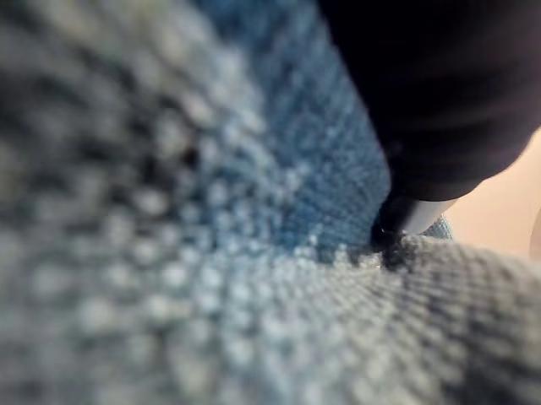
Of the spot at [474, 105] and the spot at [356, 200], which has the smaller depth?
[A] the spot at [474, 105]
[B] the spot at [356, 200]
[A] the spot at [474, 105]
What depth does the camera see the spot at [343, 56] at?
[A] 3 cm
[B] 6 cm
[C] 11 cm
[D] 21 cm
[B] 6 cm
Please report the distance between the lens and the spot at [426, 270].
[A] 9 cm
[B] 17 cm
[A] 9 cm
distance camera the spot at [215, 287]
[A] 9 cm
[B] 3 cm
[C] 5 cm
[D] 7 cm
[D] 7 cm
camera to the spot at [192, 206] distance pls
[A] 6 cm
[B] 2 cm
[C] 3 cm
[A] 6 cm
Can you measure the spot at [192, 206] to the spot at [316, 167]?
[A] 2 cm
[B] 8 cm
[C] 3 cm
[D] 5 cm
[C] 3 cm
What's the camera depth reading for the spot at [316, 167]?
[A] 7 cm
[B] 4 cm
[A] 7 cm
